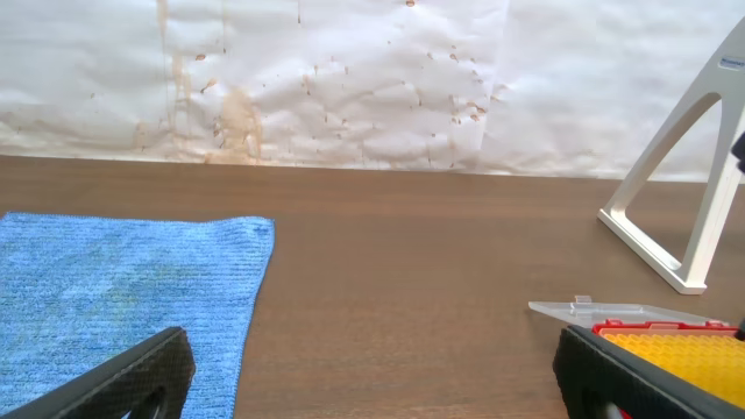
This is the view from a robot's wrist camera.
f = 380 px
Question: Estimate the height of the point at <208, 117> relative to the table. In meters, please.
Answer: Measured up from the table, the point at <208, 117> is at 0.067 meters.

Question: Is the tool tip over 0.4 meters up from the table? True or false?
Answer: False.

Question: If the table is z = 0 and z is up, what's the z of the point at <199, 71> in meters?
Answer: Measured up from the table, the point at <199, 71> is at 0.131 meters.

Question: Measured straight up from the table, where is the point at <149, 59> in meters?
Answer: Relative to the table, the height of the point at <149, 59> is 0.143 meters.

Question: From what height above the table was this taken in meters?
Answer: The lens's height over the table is 0.246 meters.

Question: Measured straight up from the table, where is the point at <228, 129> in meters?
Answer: Relative to the table, the height of the point at <228, 129> is 0.051 meters.

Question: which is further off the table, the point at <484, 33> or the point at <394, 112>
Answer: The one that's higher is the point at <484, 33>.

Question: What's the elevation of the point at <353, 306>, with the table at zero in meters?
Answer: Measured up from the table, the point at <353, 306> is at 0.000 meters.

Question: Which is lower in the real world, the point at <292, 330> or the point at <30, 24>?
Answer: The one that's lower is the point at <292, 330>.

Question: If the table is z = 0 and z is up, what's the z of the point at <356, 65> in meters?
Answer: The point at <356, 65> is 0.153 meters above the table.

